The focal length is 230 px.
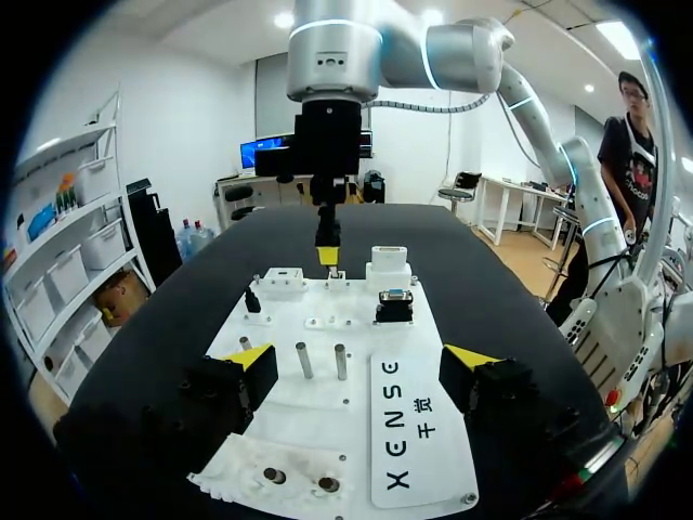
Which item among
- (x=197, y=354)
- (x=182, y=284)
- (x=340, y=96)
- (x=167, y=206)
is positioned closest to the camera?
(x=340, y=96)

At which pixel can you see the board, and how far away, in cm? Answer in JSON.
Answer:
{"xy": [357, 434], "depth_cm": 13.7}

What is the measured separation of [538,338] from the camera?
0.673ft

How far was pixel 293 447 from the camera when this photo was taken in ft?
0.405

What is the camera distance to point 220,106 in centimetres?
188.5

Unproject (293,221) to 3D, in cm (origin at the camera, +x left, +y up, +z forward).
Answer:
(17.9, 12.2, 62.1)

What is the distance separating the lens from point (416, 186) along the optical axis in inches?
111.95

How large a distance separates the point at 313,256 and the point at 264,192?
288.7 cm

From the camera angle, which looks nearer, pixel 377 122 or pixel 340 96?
pixel 340 96

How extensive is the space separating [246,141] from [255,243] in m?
2.955

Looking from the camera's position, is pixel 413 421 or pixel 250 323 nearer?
pixel 413 421

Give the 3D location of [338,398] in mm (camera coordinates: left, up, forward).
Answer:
(16, -111, 167)

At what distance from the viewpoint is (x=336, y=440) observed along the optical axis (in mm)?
132

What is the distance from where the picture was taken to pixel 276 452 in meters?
0.118

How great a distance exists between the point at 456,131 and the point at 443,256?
113.24 inches

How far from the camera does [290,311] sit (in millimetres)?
269

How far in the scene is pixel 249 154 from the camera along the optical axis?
2.501 m

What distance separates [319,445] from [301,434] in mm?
17
